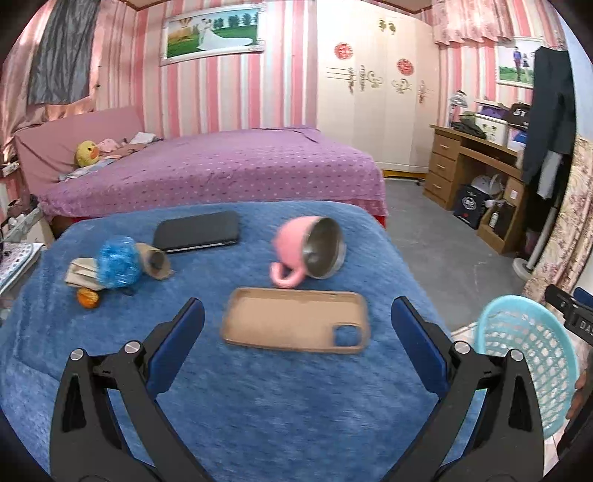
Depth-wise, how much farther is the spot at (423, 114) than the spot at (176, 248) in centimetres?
The spot at (423, 114) is farther by 180.0 cm.
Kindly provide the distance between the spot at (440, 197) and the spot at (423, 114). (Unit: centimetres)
They're about 112.9 cm apart.
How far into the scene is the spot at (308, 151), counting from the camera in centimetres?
Close to 105.8 cm.
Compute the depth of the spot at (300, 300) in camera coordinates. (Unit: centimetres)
Around 25.3 cm.
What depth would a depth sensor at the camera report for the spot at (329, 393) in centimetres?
The camera is 16.2 cm from the spot at (329, 393).
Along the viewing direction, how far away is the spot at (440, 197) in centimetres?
183.2 cm or so.
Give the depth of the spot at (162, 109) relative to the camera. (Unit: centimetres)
Around 222.6 cm.
